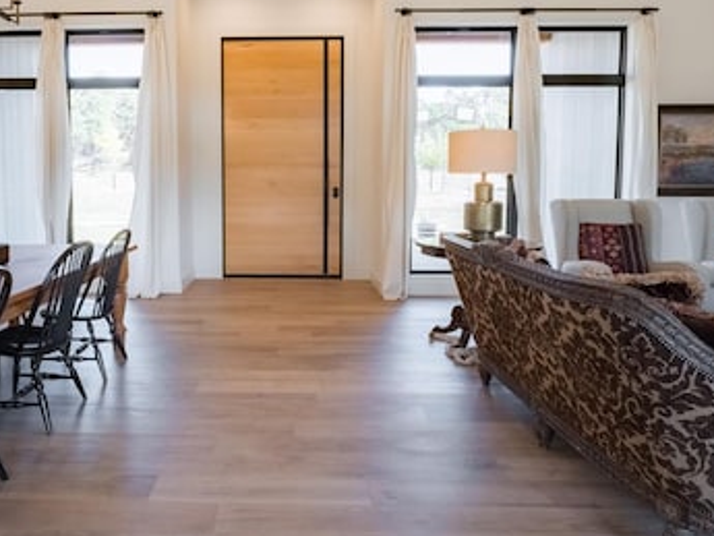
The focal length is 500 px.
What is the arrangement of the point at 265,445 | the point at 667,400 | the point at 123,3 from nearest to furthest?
the point at 667,400, the point at 265,445, the point at 123,3

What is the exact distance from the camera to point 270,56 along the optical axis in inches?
214

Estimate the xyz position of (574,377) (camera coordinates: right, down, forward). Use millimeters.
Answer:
(772, 384, 2069)

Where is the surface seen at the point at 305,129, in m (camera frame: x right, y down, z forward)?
(-0.64, -1.63, 5.66)

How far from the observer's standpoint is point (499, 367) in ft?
9.42

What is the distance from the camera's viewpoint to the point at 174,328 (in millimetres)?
4025

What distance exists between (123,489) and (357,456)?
1011 millimetres

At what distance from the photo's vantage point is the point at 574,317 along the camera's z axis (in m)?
1.86

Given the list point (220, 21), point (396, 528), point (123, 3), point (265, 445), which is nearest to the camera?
point (396, 528)

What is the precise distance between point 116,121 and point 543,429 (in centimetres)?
477

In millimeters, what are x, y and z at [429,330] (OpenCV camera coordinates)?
(537, 472, 4328)

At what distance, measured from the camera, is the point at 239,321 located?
4253 millimetres

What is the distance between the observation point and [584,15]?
5142 millimetres

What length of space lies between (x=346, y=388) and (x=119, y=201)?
11.6 ft

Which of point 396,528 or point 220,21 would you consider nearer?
point 396,528

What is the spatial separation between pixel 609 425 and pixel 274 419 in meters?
1.49

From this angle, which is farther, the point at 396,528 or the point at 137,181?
the point at 137,181

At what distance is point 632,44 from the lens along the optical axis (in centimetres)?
523

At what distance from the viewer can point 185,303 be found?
476cm

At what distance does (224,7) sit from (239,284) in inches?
125

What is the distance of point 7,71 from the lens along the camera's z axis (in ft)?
15.0

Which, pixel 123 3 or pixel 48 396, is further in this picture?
pixel 123 3

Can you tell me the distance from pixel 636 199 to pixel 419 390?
3125mm
